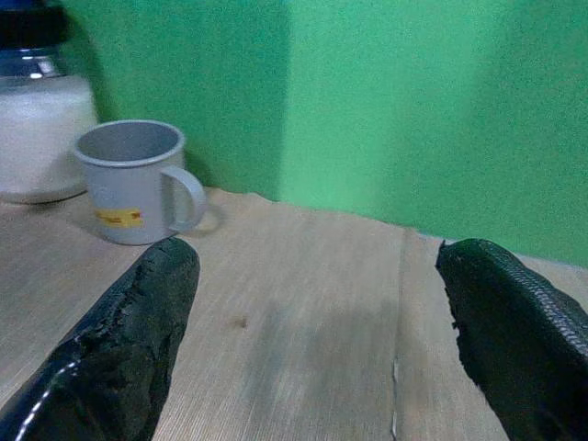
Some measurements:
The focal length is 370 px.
Question: What depth would a depth sensor at the camera report for the point at (194, 104) in mm?
Answer: It's 332 millimeters away.

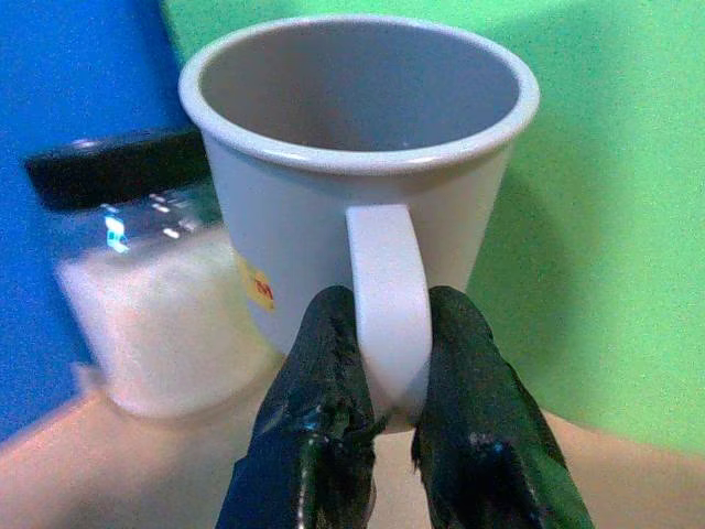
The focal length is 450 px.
Question: What depth would a depth sensor at the camera report for the pale grey-blue mug seen at (359, 176) in mm?
Answer: It's 79 millimeters away.

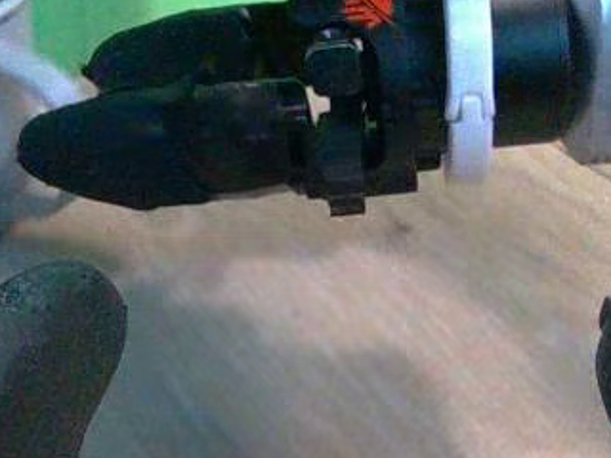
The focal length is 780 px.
Question: What depth would a depth sensor at the camera report for the point at (466, 342) in mm?
Answer: It's 256 millimeters away.

